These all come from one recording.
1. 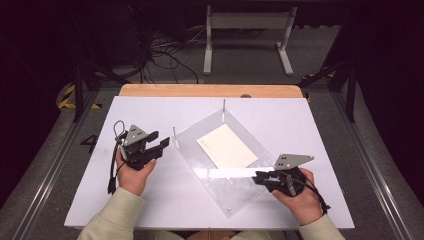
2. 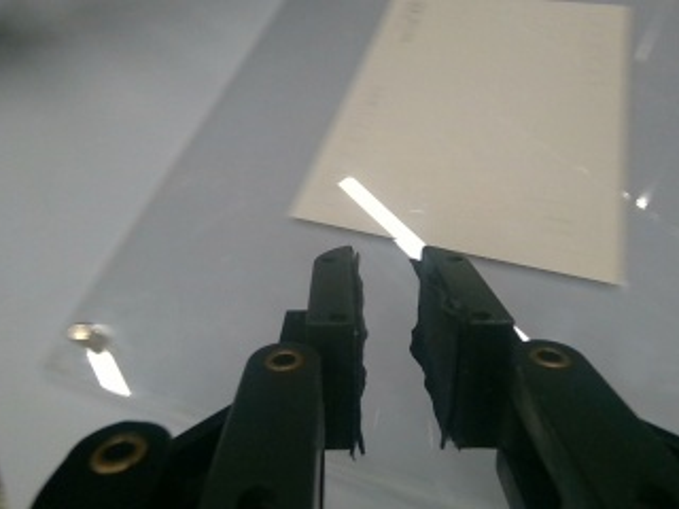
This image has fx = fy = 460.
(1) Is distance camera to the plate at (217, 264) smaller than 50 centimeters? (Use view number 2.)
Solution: Yes
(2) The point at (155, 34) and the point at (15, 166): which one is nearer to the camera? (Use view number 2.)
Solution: point at (15, 166)
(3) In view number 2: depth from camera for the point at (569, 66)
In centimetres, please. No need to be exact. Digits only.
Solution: 24
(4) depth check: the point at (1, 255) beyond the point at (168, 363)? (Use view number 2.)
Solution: Yes
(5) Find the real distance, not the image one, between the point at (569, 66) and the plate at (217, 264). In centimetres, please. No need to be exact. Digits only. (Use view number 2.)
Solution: 20
